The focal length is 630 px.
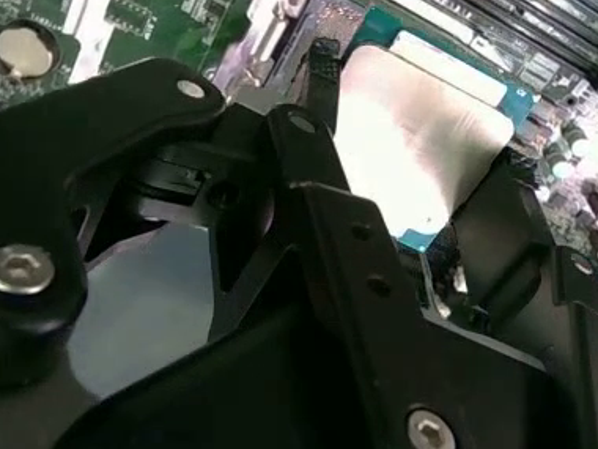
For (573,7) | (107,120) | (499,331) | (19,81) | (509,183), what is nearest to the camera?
(107,120)

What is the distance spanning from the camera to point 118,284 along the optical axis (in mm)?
239

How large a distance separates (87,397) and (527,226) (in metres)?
0.092

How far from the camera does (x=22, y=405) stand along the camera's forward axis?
6.4 centimetres

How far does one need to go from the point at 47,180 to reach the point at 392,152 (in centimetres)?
9.0

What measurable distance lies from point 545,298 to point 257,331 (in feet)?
0.191

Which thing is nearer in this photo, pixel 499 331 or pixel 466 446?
pixel 466 446

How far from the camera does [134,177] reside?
0.332 ft

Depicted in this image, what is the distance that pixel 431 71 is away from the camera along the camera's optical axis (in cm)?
13.6

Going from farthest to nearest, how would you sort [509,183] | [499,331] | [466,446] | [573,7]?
[573,7] > [509,183] > [499,331] > [466,446]

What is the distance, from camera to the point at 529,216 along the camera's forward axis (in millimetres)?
127

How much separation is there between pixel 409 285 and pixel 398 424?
0.022m

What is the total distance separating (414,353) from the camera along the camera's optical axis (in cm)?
7.0

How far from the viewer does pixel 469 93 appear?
5.45 inches

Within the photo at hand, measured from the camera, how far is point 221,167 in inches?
4.08

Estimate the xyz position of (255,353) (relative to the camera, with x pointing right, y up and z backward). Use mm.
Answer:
(-5, -14, -72)

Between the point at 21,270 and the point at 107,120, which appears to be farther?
the point at 107,120

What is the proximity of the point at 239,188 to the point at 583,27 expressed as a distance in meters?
0.167

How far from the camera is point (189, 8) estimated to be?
0.226 metres

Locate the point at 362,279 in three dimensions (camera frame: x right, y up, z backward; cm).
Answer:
(0.8, -0.7, -7.7)

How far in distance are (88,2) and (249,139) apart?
0.099 meters

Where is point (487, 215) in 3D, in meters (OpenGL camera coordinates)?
(0.044, 0.002, -0.144)

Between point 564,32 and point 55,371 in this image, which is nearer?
point 55,371
